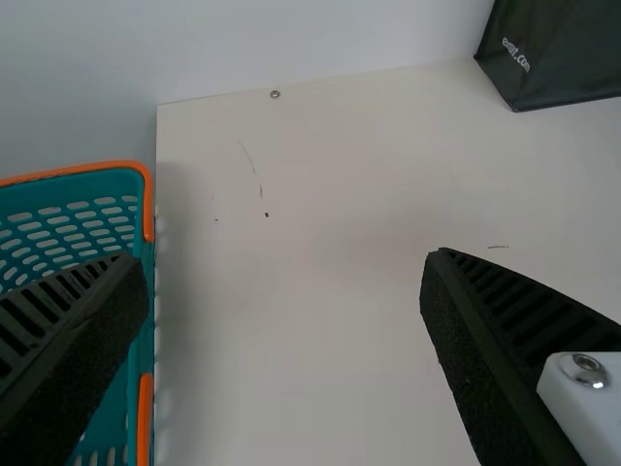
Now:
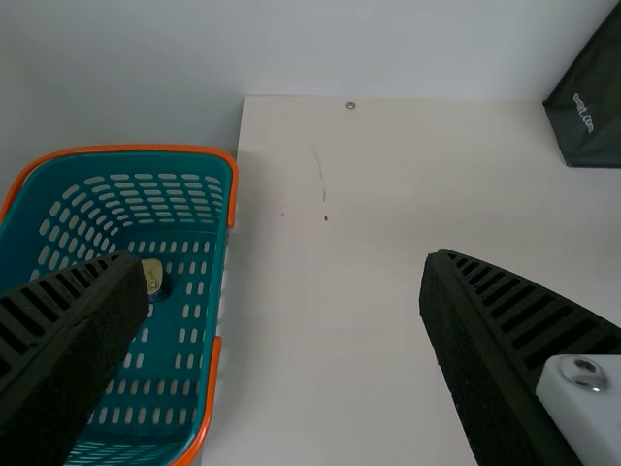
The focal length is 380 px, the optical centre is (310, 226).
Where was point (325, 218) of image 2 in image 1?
[267, 216]
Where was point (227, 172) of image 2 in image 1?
[139, 181]
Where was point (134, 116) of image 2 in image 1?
[38, 152]
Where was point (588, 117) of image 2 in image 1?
[522, 57]
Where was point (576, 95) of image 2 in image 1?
[505, 39]
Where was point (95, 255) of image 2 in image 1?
hidden
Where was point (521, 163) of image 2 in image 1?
[466, 118]
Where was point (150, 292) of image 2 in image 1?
hidden
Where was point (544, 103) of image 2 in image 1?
[475, 56]
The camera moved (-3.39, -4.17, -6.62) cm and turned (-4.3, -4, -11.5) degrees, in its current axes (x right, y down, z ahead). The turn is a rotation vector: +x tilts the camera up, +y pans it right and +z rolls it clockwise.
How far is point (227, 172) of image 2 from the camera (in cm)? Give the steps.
Same point in image 1: (139, 181)
Lens distortion: small
With the camera's turn undone = (139, 181) rotated by (4.3, 4, 11.5) degrees = (182, 123)
Parallax in y = 123 - 172 = -49 px
Pixels from centre = 123 - 226 = -103 px
Depth = (focal length × move down - pixels from centre × move ahead) / parallax = (380 × (-4.17) - (-103) × (-6.62)) / (-49) = (-1584.6 - 681.86) / (-49) = -2266.46 / (-49) = 46.3 cm
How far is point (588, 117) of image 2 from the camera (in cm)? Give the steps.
Same point in image 1: (522, 57)
Lens distortion: small
With the camera's turn undone = (522, 57) rotated by (4.3, 4, 11.5) degrees = (602, 66)
Parallax in y = 66 - 117 = -51 px
Pixels from centre = 66 - 226 = -160 px
Depth = (focal length × move down - pixels from centre × move ahead) / parallax = (380 × (-4.17) - (-160) × (-6.62)) / (-51) = (-1584.6 - 1059.2) / (-51) = -2643.8 / (-51) = 51.8 cm
